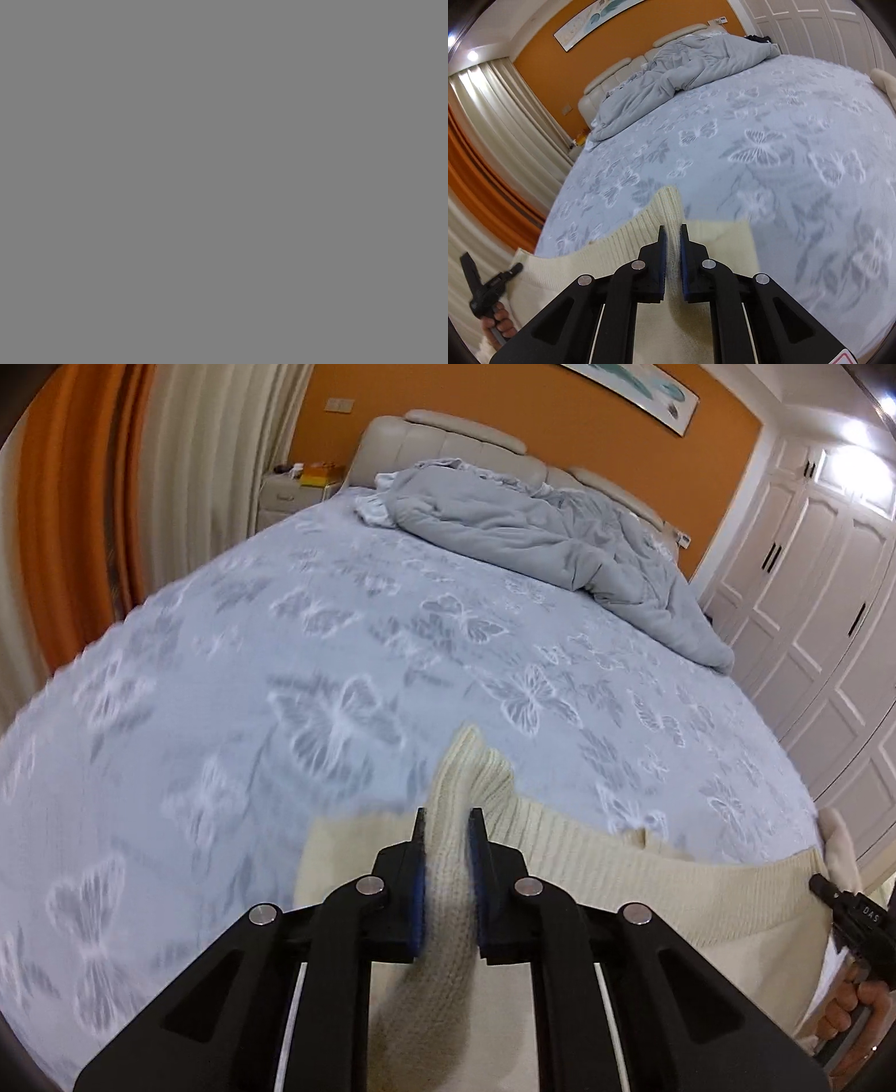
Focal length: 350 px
<question>how far past the spot at 510,936 is the bed at 277,674, depth-wise</question>
<answer>Roughly 28.5 centimetres.</answer>
<question>Given 24 centimetres, is the spot at 617,750 nearer the camera than that? True or false?</question>
<answer>False.</answer>
<question>How far is the spot at 727,841 from me, looking through this camera?</question>
<answer>Roughly 39.2 centimetres.</answer>
